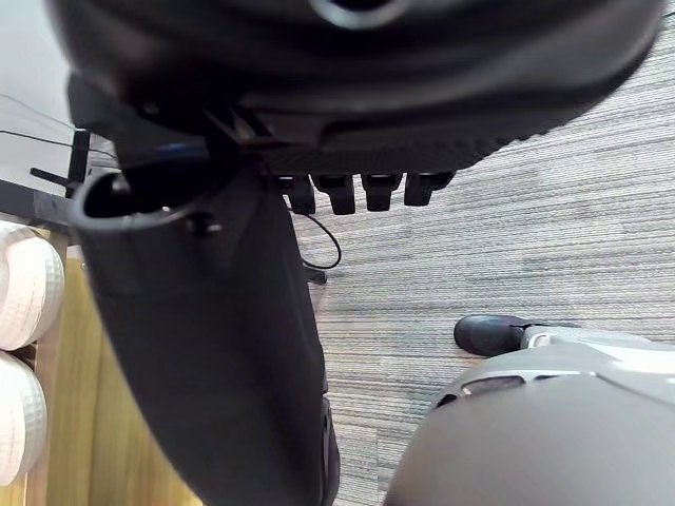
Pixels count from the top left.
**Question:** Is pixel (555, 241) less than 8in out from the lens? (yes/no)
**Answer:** no

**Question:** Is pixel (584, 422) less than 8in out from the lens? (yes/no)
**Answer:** yes

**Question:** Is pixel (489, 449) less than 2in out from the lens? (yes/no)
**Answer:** no

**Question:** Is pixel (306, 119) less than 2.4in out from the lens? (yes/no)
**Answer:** yes

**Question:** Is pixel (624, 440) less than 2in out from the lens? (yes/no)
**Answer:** no

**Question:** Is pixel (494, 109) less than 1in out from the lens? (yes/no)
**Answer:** no

